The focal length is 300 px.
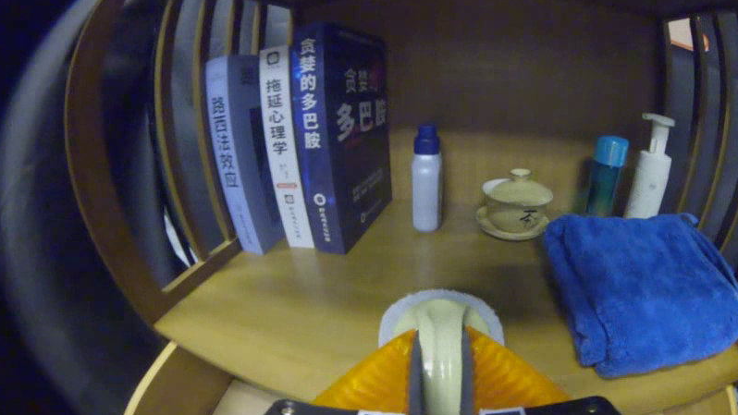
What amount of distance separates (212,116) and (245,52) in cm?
11.5

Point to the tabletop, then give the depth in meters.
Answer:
(305, 307), 0.249 meters

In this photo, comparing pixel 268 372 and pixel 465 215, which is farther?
pixel 465 215

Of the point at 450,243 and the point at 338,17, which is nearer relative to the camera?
the point at 450,243

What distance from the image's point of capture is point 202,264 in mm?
291

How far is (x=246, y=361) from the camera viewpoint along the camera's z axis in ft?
0.626

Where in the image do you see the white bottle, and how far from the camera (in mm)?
(426, 182), 319 mm

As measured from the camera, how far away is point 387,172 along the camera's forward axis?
42.0 centimetres

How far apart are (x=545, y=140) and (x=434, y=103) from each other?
0.156 meters

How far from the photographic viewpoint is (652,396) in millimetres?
90

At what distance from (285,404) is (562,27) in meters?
0.460

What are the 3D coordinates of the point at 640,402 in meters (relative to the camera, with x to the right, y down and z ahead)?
(0.163, 0.149, 0.092)

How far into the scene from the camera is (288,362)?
19.0 cm

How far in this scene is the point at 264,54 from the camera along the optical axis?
0.257m

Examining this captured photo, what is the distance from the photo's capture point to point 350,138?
31.0 centimetres

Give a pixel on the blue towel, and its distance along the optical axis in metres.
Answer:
(644, 288), 0.134 metres

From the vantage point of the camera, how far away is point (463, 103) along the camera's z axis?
13.99 inches

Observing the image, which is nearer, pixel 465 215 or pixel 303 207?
pixel 303 207

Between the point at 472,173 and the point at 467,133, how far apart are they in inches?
2.50

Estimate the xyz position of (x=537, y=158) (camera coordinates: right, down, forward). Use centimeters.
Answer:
(21.8, -7.7, 34.9)
